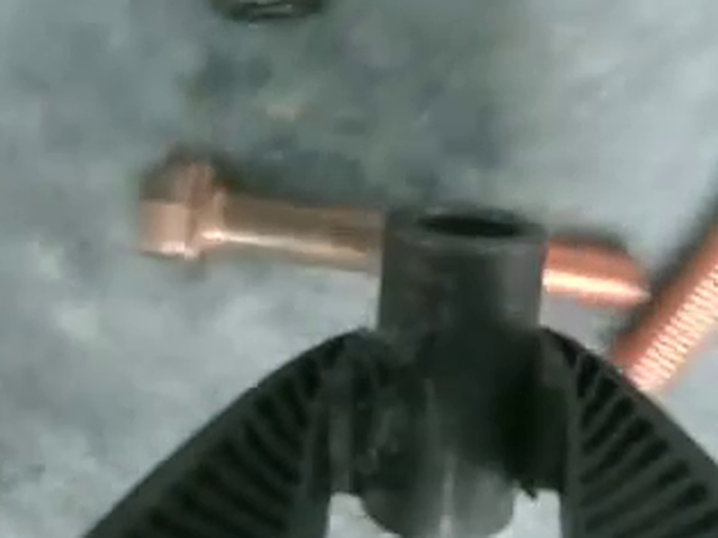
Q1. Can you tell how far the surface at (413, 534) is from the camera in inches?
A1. About 4.7 in.

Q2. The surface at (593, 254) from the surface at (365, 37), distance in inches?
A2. About 1.9 in.

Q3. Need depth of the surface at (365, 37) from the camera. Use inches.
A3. About 6.2 in.

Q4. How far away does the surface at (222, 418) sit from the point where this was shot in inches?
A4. About 4.3 in.

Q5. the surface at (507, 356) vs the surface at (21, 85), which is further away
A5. The surface at (21, 85).

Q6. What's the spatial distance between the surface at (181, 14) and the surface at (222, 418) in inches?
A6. About 2.9 in.

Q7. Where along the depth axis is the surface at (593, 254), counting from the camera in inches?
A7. About 6.1 in.

